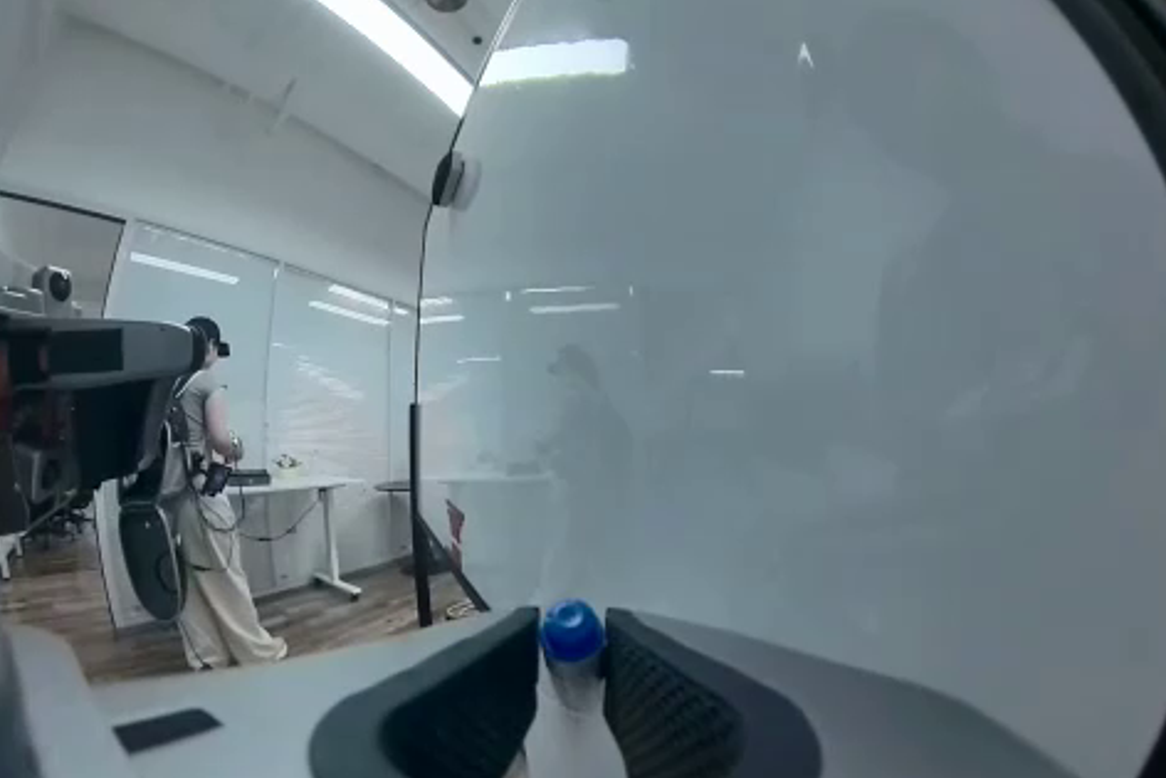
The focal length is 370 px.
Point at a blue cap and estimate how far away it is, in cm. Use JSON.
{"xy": [574, 638], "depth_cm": 7.8}
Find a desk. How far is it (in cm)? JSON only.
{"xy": [332, 487], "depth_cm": 225.9}
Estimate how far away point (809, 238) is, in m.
0.101
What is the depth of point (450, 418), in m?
0.583
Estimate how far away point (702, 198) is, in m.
0.140
